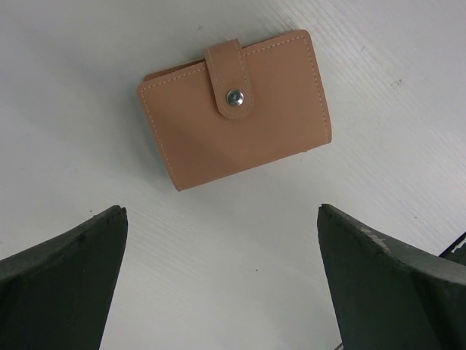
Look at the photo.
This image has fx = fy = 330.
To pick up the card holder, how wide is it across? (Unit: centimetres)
10.2cm.
